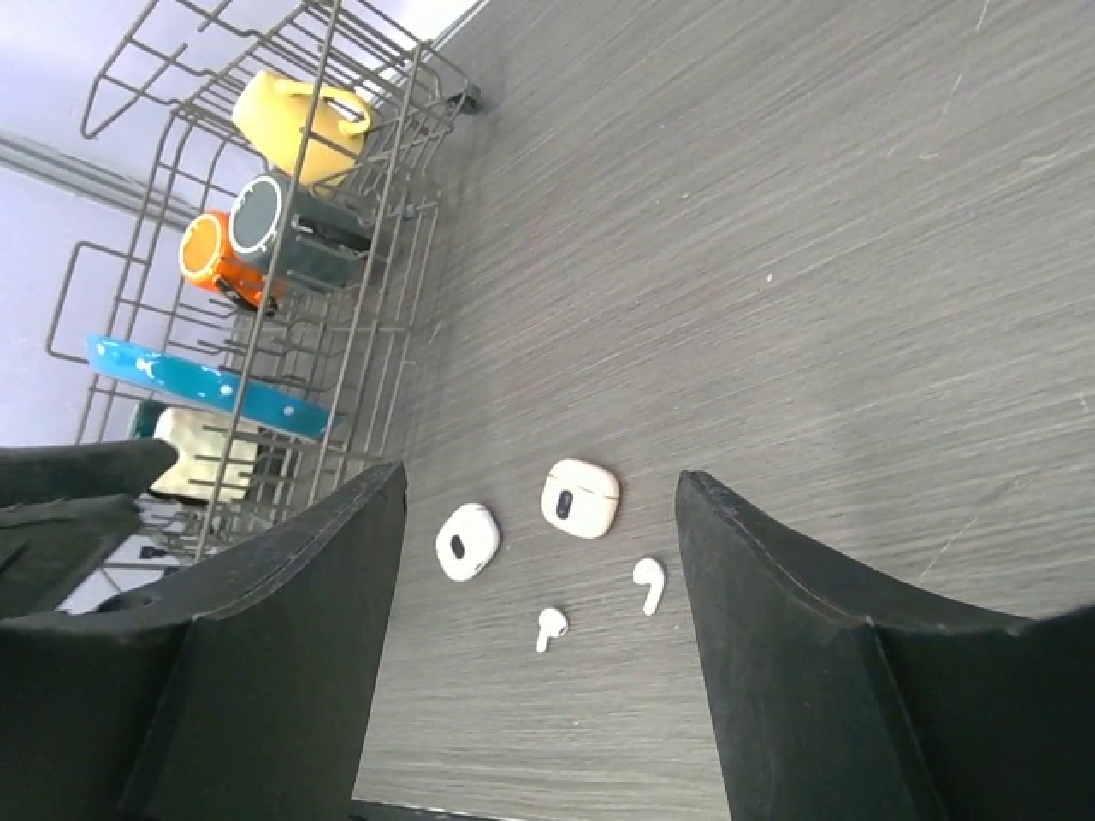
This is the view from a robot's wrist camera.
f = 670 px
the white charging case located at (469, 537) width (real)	5 centimeters
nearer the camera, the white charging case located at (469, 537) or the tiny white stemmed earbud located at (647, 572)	the tiny white stemmed earbud
